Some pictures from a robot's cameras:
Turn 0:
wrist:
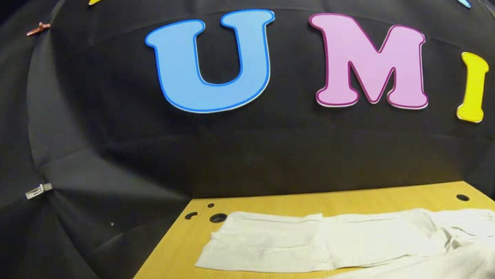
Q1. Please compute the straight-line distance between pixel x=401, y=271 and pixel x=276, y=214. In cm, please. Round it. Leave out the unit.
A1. 39

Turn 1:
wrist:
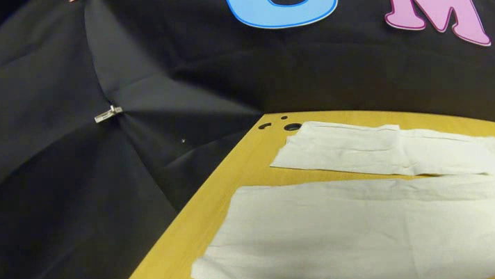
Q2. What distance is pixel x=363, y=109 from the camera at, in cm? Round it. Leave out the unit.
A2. 67

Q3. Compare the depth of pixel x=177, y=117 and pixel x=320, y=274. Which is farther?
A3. pixel x=177, y=117

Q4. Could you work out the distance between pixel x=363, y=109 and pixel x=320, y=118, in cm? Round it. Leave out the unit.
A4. 16

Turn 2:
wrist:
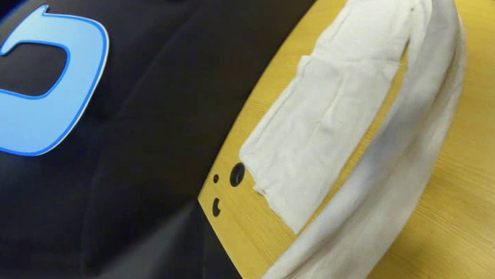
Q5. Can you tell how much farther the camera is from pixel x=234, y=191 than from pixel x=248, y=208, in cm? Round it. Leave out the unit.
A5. 7

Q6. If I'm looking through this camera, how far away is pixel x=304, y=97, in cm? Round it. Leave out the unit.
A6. 42

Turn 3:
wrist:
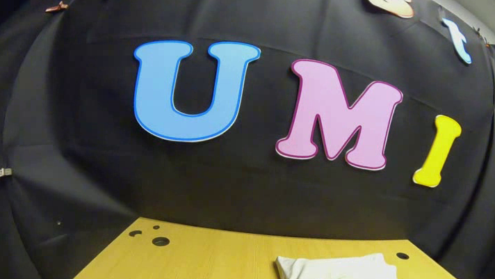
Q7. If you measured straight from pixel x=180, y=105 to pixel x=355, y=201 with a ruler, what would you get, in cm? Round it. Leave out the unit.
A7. 62

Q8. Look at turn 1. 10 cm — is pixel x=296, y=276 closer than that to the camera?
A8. Nope

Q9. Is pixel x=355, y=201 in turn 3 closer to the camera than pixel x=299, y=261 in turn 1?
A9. Nope

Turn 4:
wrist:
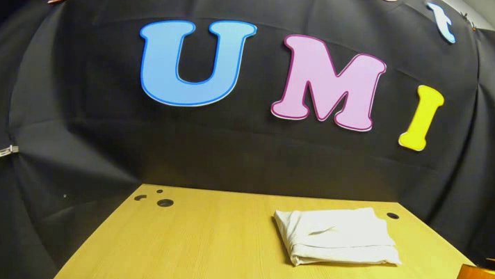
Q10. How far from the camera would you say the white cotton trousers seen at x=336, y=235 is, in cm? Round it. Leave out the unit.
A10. 51

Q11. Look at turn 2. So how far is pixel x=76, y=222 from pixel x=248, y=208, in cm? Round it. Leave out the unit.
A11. 41

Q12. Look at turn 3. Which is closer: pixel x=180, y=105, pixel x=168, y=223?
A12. pixel x=180, y=105

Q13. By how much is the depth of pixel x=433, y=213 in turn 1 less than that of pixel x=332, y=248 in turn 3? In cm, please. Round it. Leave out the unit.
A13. 38

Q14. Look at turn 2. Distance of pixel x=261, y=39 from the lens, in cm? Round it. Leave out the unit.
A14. 54

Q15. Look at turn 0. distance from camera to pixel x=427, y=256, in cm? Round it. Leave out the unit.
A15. 30

